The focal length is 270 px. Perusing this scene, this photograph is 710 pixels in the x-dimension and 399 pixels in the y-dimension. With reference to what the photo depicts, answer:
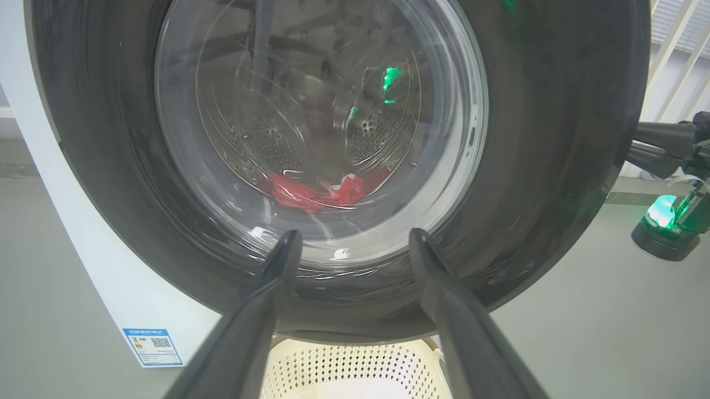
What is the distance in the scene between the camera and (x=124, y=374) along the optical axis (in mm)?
487

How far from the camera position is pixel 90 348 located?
0.522 meters

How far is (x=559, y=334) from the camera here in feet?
2.222

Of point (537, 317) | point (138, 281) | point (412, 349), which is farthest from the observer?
point (537, 317)

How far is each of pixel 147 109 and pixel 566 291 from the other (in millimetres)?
1089

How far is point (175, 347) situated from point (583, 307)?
103.0 cm

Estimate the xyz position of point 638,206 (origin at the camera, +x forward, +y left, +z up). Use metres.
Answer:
(1.398, -1.538, 0.052)

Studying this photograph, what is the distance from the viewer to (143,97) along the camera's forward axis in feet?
0.857

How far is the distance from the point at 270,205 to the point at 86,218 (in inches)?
8.55

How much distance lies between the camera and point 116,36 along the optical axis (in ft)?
0.714

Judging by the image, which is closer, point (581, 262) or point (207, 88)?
point (207, 88)

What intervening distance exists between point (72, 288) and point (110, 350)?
0.252 m

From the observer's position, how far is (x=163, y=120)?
0.926 feet

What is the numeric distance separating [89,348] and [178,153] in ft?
1.739

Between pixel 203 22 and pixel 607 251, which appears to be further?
pixel 607 251

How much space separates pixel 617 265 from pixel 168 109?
138.8cm

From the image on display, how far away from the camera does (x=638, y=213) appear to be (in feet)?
4.361

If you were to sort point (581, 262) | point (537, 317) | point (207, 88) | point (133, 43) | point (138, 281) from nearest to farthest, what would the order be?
1. point (133, 43)
2. point (207, 88)
3. point (138, 281)
4. point (537, 317)
5. point (581, 262)

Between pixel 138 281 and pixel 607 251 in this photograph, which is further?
pixel 607 251

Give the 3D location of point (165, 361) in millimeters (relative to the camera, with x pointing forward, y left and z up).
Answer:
(475, 344, -265)

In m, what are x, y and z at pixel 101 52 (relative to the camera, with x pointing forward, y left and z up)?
(0.215, 0.216, 0.139)

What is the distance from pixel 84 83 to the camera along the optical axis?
0.703 ft

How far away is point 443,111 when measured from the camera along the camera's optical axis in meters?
0.315
